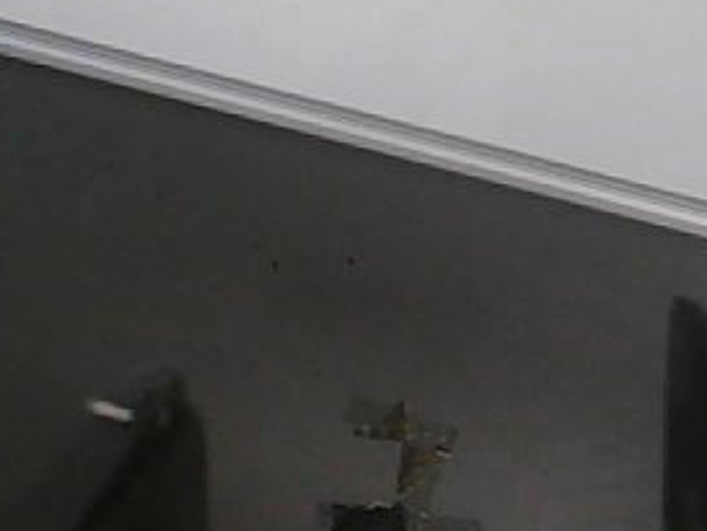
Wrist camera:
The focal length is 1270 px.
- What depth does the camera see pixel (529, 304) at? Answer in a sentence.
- From where the picture was taken, pixel (529, 304) is about 114.3 centimetres away.
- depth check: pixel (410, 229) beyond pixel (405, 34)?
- yes
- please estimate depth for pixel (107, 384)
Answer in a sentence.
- Pixel (107, 384) sits 115.2 centimetres from the camera.
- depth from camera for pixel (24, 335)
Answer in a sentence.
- The camera's distance to pixel (24, 335) comes out to 116.3 centimetres.
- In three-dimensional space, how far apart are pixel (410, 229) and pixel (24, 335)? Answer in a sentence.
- The Euclidean distance from pixel (410, 229) to pixel (24, 335) measures 35.3 centimetres.
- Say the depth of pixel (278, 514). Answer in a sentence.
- Seen from the camera, pixel (278, 514) lies at a depth of 112.6 centimetres.
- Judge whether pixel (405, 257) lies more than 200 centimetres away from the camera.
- no
